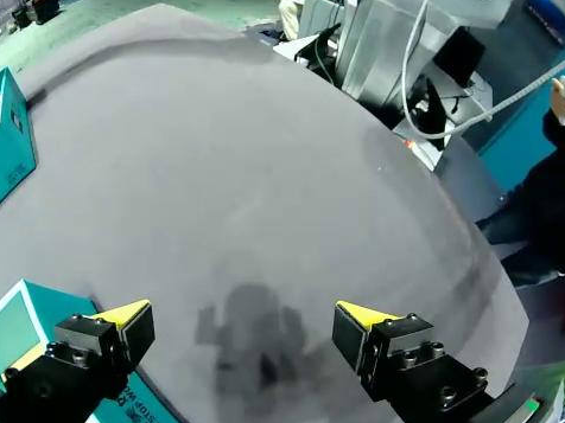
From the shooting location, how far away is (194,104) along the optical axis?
42.9 cm

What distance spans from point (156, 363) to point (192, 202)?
232 mm

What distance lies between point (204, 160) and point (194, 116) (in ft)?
0.35

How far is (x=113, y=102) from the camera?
15.98 inches

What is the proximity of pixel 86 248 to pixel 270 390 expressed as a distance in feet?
1.07

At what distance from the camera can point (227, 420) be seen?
0.23m

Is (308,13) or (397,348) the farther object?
(308,13)

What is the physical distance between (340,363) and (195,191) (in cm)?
32.1

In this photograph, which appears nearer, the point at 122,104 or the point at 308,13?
the point at 122,104

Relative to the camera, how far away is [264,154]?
402mm

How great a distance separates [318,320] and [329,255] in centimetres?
9.3

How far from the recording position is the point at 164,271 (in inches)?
11.72

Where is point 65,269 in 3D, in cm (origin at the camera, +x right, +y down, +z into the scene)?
(-31.7, 8.6, 26.2)

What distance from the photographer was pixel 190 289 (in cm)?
29.6

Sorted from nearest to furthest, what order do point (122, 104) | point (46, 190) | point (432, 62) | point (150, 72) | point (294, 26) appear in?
point (46, 190), point (122, 104), point (150, 72), point (432, 62), point (294, 26)

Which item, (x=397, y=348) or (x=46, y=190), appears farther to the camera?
(x=46, y=190)

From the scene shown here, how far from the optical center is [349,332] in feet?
0.32

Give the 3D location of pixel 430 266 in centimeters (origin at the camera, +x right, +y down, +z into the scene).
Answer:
(25.8, 9.1, 37.4)

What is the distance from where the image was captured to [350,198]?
396mm

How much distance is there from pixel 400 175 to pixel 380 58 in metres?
0.47

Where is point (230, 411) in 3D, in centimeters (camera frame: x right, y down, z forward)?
(-5.7, 25.3, 23.7)

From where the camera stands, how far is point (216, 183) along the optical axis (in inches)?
14.41

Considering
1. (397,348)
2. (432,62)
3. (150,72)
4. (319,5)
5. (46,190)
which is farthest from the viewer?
(319,5)
